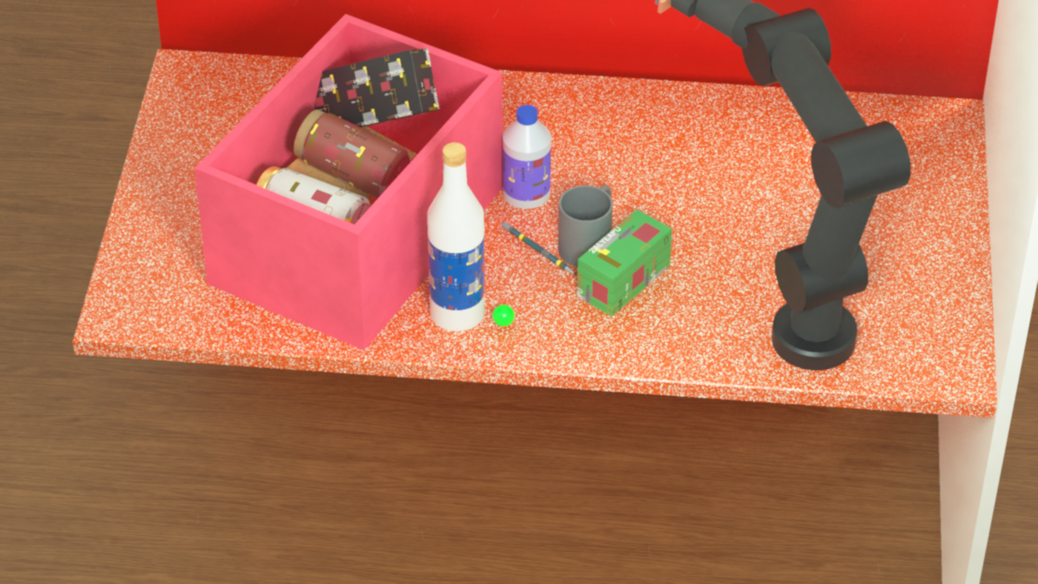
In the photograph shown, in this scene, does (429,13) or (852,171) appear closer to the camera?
(852,171)

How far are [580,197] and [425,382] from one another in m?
0.797

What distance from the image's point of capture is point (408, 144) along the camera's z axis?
3.996 meters

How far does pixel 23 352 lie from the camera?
460.5 cm

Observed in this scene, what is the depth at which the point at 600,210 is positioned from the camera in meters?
3.862

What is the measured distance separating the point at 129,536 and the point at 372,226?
950mm

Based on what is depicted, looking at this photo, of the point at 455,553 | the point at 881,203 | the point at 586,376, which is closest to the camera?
the point at 586,376

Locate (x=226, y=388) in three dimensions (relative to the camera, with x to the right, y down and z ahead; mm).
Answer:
(-488, 162, 4547)

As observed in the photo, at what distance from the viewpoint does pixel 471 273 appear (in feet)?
12.115

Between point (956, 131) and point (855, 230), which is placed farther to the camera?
point (956, 131)

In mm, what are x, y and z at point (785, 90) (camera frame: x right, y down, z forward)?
(360, -272, 3678)

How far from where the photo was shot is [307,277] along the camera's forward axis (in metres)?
3.697

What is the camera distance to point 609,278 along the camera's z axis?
373.6 centimetres

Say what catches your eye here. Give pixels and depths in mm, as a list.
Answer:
- bottle (526,160): 3873 mm

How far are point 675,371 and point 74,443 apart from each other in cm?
121.1

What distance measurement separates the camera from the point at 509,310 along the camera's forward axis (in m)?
3.752

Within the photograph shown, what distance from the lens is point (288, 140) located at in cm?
386.1

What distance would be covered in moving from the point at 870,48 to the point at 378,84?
2.635 ft
